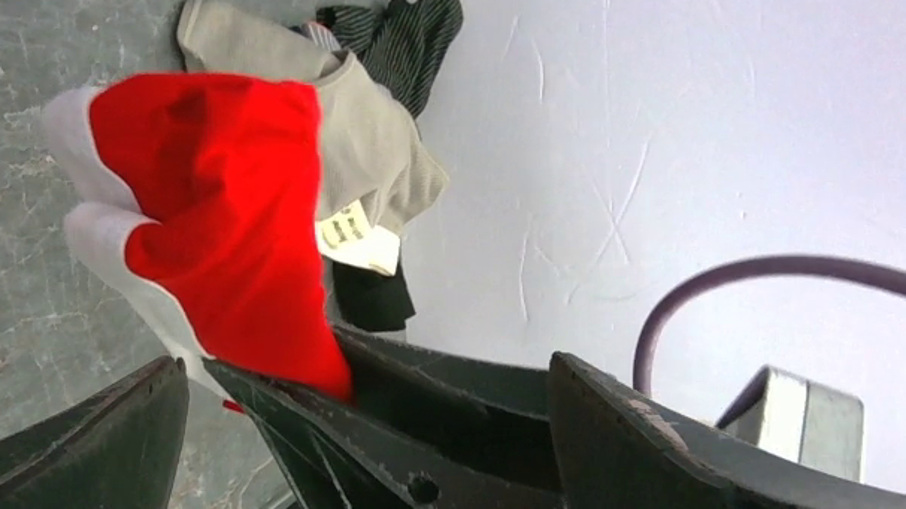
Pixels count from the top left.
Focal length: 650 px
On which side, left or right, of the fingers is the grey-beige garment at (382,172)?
right
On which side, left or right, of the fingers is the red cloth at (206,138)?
left
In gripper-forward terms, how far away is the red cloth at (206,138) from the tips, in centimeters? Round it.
roughly 3cm
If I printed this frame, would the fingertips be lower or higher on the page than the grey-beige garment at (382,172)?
lower
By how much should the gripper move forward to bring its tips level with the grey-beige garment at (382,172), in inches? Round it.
roughly 12in
